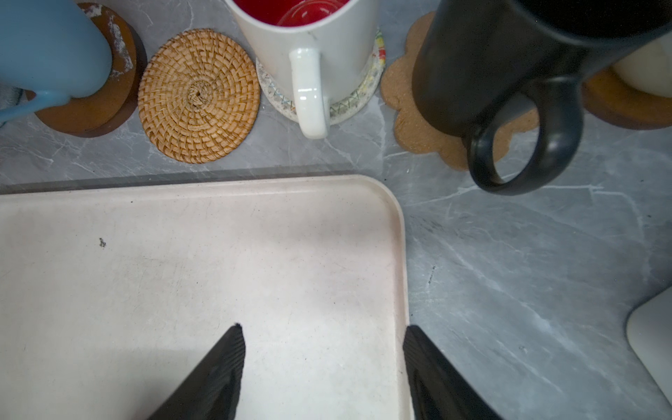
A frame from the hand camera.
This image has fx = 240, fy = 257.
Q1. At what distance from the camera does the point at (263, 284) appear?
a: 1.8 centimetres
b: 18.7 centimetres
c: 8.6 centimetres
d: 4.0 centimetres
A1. b

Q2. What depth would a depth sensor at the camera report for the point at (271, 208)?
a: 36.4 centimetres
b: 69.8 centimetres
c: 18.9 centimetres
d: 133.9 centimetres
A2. c

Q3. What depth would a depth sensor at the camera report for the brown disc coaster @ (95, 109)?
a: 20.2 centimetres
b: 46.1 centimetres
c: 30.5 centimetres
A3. a

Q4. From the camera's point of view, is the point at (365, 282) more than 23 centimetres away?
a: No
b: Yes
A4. a

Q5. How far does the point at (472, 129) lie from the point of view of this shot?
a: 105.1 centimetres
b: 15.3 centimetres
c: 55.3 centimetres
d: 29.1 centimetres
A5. b

